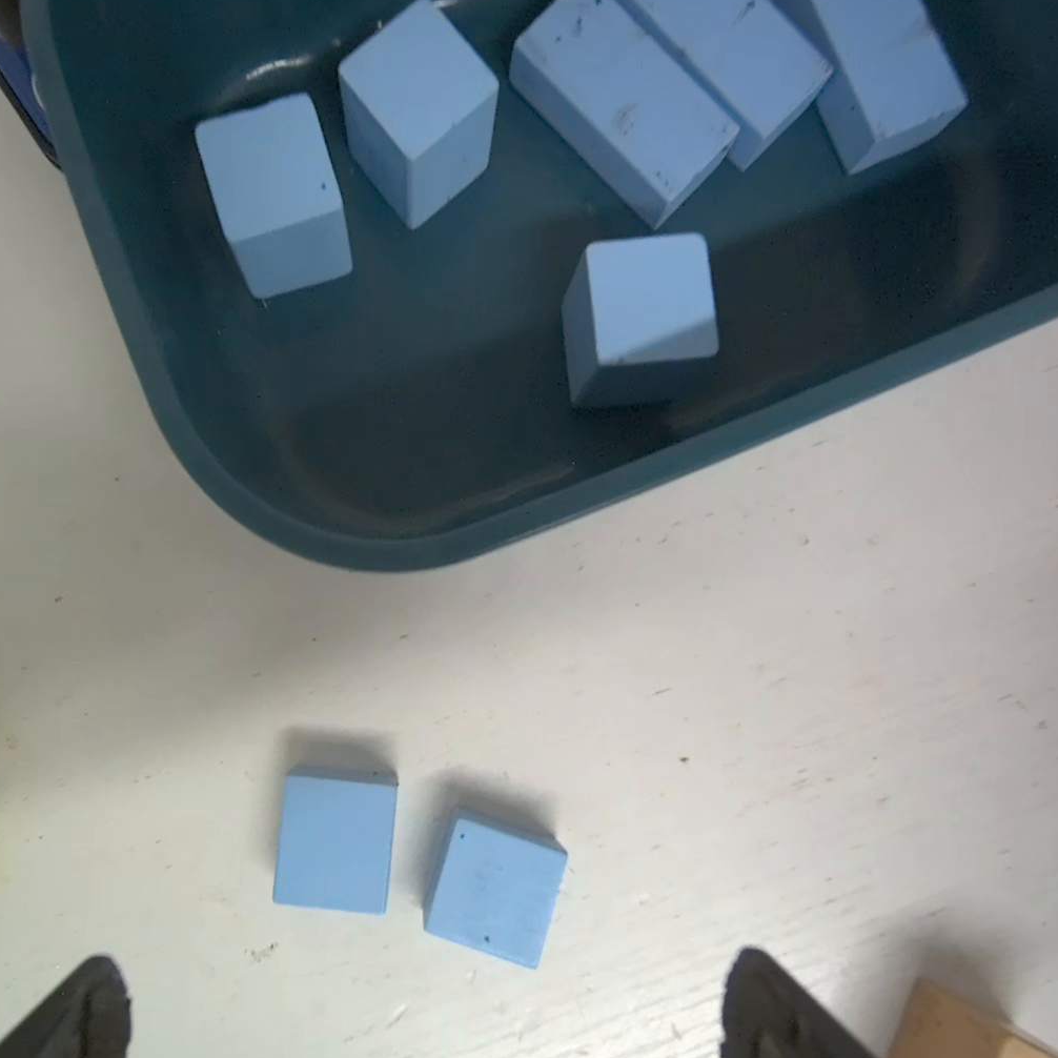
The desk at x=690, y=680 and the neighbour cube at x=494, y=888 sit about 3.0 inches from each other.
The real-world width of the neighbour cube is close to 1.2 inches.
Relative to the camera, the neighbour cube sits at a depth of 7.0 inches.
